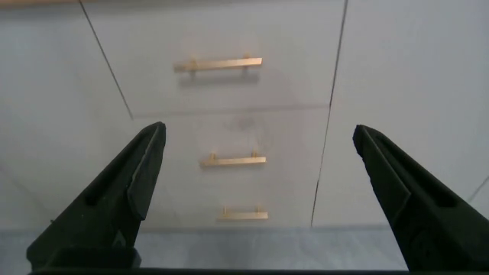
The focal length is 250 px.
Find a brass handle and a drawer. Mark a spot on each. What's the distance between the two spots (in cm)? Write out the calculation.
Brass handle: pixel (212, 161), depth ≈ 59.4 cm
Drawer: pixel (157, 33), depth ≈ 41.0 cm
Difference in the image plane ≈ 23.8 cm
Depth difference = 59.4 − 41.0 = 18.4 cm
Straight-line distance = √(difference in the image plane² + depth difference²) = √(23.8² + 18.4²) = 30.1 cm
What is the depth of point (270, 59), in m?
0.44
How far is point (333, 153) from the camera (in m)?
0.60
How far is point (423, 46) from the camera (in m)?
0.42
